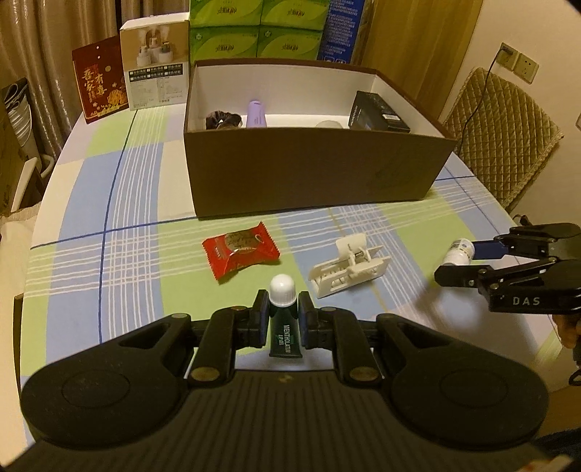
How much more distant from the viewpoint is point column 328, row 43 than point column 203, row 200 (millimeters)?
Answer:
Around 192 millimetres.
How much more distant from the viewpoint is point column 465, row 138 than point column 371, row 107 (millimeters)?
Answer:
Around 405 millimetres.
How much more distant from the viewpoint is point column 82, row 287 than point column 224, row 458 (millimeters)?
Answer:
Around 194 millimetres.
